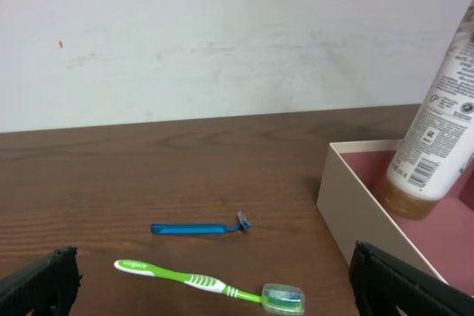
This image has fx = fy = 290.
Which direction should a lid resting on the tube at (445, 140) be shifted in the image to cover the toothbrush at (283, 302) instead, left or right? left
Turn the image upside down: which of the tube at (445, 140) or the toothbrush at (283, 302) would now appear higher? the toothbrush
Reading the image from its left edge, does the toothbrush at (283, 302) come later than the tube at (445, 140)? no
Sweeping a ruler's edge top-to-bottom across the picture, which object does it meet first, the tube at (445, 140) or the toothbrush at (283, 302)? the tube
